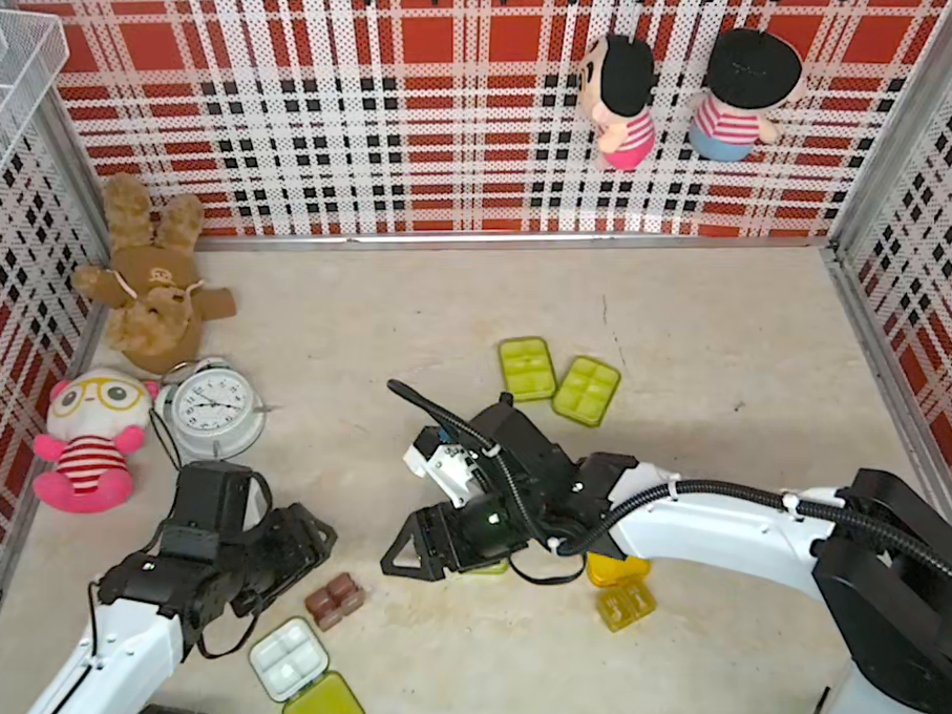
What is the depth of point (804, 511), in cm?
50.7
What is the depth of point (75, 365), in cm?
115.3
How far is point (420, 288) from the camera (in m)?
1.19
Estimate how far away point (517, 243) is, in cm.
127.5
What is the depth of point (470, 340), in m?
1.12
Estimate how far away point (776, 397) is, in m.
1.05
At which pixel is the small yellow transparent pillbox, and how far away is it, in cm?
(619, 608), 85.1 cm
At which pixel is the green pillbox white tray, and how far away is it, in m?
(584, 395), 1.033 m
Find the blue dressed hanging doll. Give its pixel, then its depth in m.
(749, 71), 0.939 m
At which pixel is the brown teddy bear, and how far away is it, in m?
(153, 288), 1.043 m
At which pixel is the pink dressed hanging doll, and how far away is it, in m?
(618, 80), 0.990 m
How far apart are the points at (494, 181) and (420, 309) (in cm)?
24.3
